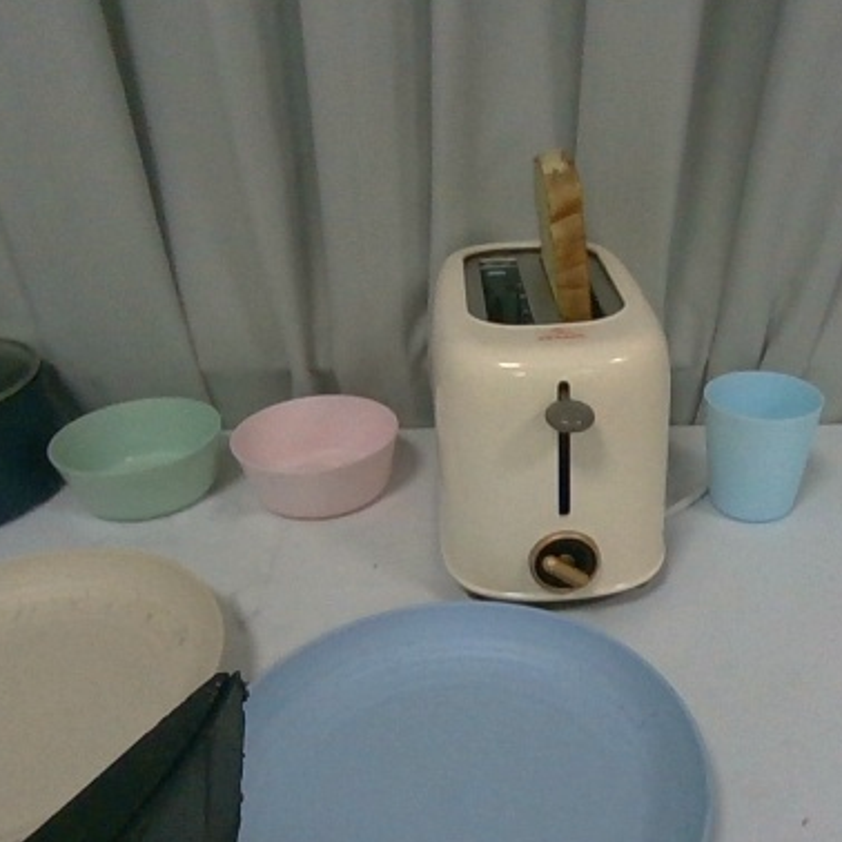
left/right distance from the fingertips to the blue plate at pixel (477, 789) left by 19mm
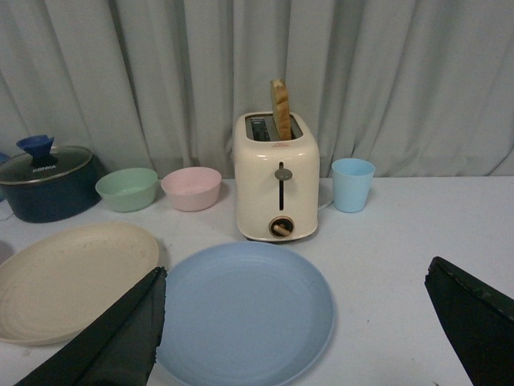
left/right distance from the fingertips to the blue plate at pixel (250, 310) left by 17mm
